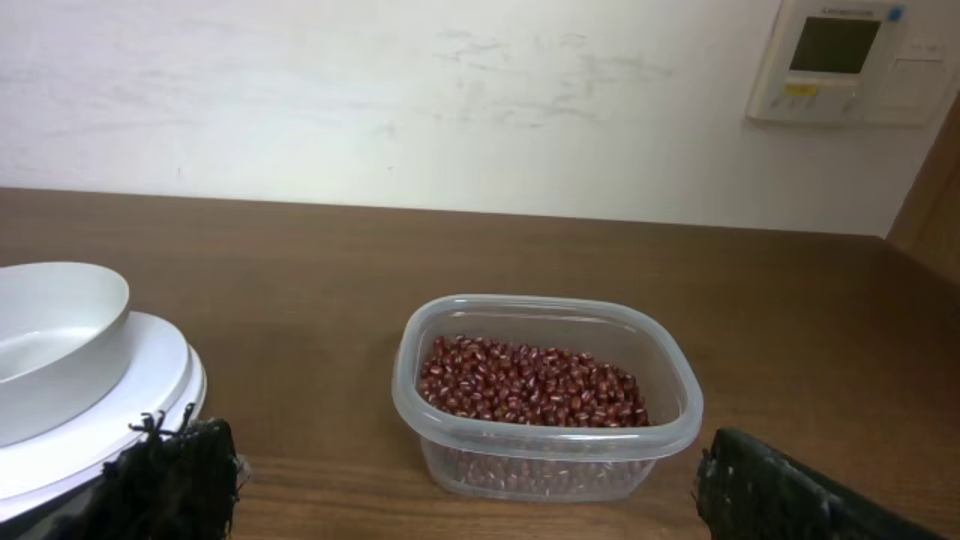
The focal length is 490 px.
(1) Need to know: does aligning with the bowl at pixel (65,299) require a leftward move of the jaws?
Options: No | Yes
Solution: Yes
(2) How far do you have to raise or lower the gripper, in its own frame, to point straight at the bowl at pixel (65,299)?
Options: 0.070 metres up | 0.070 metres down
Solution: 0.070 metres down
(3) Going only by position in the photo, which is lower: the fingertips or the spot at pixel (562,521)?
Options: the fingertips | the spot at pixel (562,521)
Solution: the spot at pixel (562,521)
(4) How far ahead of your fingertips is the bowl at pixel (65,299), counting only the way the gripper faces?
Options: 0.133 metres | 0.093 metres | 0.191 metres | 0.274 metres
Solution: 0.191 metres
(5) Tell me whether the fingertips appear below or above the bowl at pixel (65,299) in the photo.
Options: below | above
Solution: below
